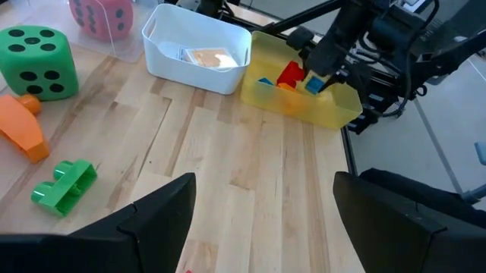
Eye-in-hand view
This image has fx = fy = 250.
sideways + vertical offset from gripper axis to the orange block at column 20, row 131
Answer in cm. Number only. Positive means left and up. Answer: (+29.1, -4.0)
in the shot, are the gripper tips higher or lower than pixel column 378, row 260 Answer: higher
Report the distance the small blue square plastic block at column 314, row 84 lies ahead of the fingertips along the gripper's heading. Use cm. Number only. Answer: 41.2
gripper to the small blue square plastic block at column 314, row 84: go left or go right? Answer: right
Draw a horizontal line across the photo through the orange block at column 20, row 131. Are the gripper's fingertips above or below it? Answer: below
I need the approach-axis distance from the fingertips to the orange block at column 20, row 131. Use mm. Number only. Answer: 191
